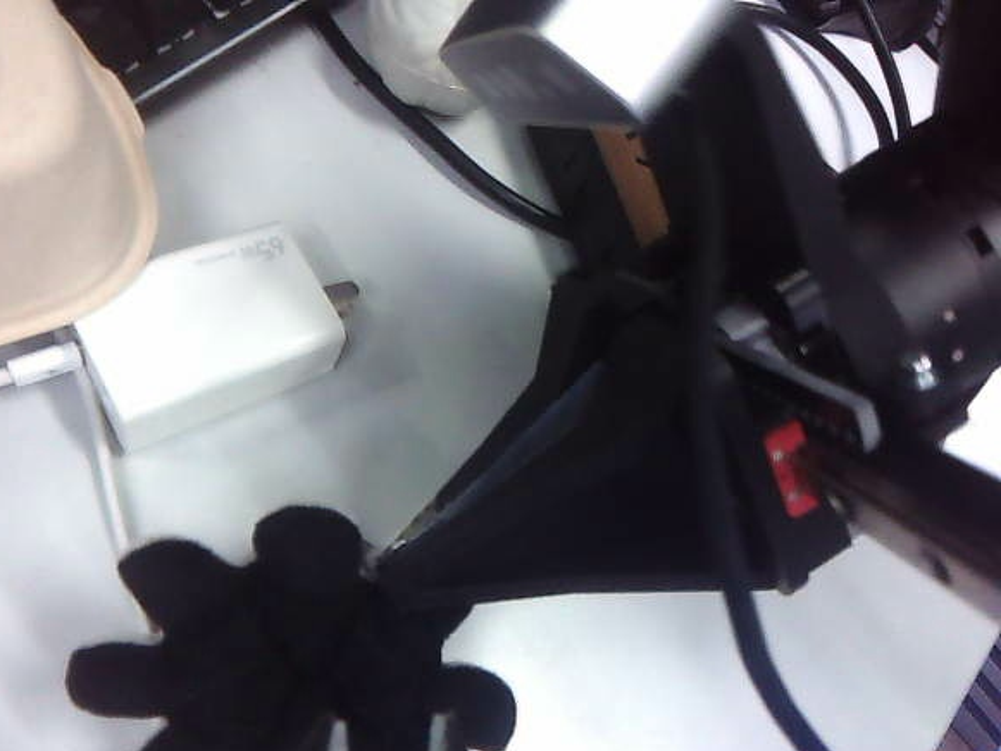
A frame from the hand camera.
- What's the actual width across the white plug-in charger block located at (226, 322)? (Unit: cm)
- 4.7 cm
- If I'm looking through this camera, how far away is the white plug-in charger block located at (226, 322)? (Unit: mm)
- 218 mm
